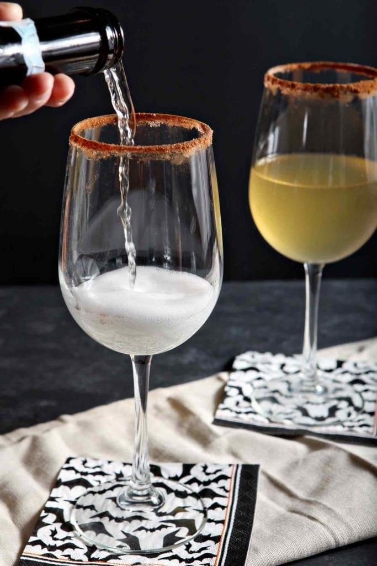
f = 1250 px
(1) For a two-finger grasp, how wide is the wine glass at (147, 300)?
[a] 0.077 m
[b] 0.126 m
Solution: a
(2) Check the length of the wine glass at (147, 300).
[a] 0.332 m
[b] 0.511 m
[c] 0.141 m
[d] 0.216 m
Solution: d
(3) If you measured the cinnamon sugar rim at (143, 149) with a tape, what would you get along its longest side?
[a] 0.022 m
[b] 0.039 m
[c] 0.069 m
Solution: c
